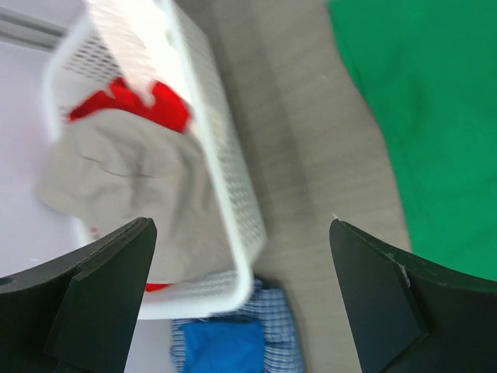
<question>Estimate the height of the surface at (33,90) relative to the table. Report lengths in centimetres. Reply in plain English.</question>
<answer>Its height is 11.0 centimeters.</answer>
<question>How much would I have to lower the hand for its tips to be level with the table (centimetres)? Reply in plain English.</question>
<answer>I'd estimate 19.5 centimeters.</answer>
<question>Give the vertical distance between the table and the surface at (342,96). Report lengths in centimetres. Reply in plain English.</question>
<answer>Its height is 0.0 centimeters.</answer>
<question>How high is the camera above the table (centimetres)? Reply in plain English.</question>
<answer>The camera is at 31.7 centimeters.</answer>
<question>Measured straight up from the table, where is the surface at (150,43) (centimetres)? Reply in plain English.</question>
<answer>It's 10.8 centimeters up.</answer>
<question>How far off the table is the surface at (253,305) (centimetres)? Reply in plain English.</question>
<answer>It's 4.4 centimeters up.</answer>
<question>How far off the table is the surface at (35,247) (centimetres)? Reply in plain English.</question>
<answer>It's 15.2 centimeters up.</answer>
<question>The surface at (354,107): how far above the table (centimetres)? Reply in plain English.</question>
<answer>Its height is 0.0 centimeters.</answer>
